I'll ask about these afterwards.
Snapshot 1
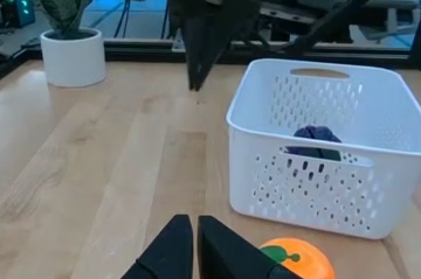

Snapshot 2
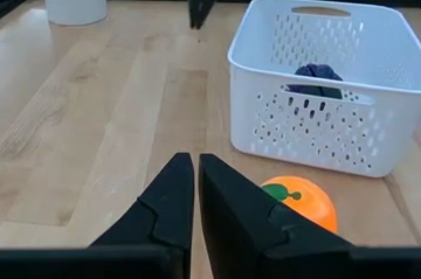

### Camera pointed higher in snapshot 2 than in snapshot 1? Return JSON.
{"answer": "no"}

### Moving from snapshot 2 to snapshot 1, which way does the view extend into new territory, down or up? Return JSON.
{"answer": "up"}

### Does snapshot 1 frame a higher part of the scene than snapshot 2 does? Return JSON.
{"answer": "yes"}

